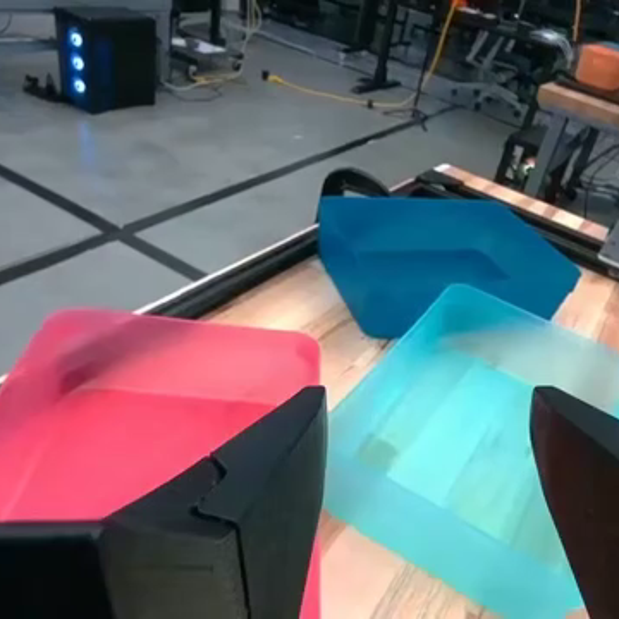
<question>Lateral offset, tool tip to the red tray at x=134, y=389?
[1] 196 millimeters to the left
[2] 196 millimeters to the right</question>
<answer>1</answer>
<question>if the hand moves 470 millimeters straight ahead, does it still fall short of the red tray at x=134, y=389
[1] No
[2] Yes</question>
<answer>1</answer>
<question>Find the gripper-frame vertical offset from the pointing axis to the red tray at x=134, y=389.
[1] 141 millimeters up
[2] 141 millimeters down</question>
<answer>2</answer>
